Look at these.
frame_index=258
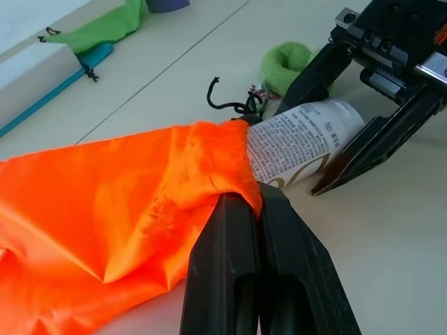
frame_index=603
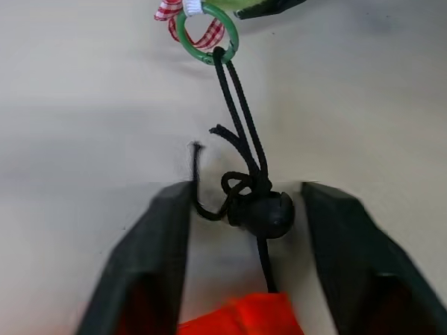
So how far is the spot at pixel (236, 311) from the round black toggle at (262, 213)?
approx. 1.2 inches
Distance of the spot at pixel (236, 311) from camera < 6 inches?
yes
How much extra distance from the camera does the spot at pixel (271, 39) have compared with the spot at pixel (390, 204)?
approx. 1.3 inches
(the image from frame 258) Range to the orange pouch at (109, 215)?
approx. 6.0 inches
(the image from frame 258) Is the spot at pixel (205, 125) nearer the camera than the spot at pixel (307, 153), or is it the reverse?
the spot at pixel (205, 125)
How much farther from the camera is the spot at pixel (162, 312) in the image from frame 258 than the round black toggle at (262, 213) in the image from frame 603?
2.3 inches
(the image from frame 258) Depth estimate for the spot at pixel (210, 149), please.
approx. 3.8 inches
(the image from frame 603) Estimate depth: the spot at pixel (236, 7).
approx. 4.2 inches
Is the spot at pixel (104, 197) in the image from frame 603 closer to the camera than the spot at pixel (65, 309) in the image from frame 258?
yes
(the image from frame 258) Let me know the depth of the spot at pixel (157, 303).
approx. 6.0 inches
